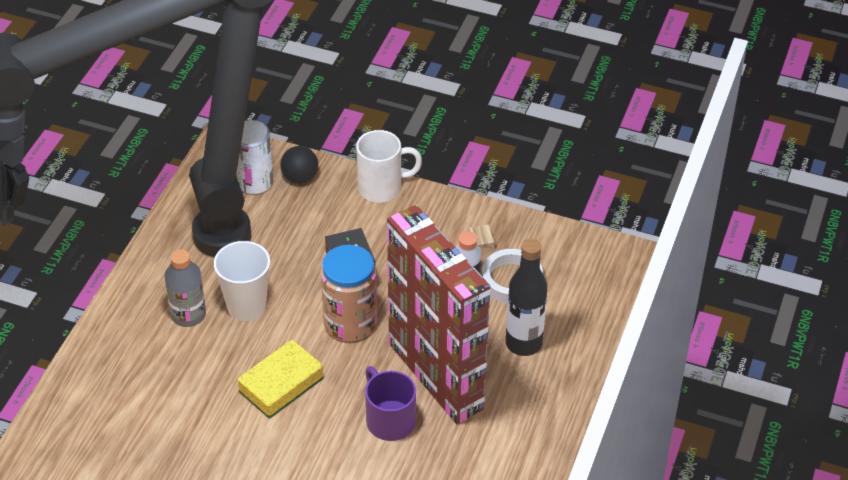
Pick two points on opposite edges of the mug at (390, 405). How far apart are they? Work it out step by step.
Real span ≈ 10.5 cm
Edges: (390, 371), (390, 440)
Span in the image = 440 - 371 = 69 px
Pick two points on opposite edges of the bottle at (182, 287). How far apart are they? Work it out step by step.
Real span ≈ 5.5 cm
Edges: (167, 290), (202, 285)
Span in the image = √((202 - 167)² + (290 - 285)²) = 35 px
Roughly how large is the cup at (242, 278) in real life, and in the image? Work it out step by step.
Real span ≈ 12.9 cm
Edges: (242, 241), (242, 320)
Span in the image = 320 - 241 = 79 px
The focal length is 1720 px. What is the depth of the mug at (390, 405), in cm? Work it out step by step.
Depth = focal length × real span / span in the image = 1720 × 10.5 / 69 = 261.7 cm
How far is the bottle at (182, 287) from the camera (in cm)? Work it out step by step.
Depth = focal length × real span / span in the image = 1720 × 5.5 / 35 = 270.3 cm
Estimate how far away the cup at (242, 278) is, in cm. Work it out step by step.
Depth = focal length × real span / span in the image = 1720 × 12.9 / 79 = 280.9 cm
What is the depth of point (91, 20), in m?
2.519
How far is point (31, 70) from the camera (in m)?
2.528
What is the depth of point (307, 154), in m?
2.971
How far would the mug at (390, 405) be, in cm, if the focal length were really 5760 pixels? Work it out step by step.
Depth = focal length × real span / span in the image = 5760 × 10.5 / 69 = 876.5 cm
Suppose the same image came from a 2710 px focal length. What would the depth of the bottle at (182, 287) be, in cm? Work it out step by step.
Depth = focal length × real span / span in the image = 2710 × 5.5 / 35 = 425.9 cm
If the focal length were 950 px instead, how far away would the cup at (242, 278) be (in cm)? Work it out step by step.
Depth = focal length × real span / span in the image = 950 × 12.9 / 79 = 155.1 cm
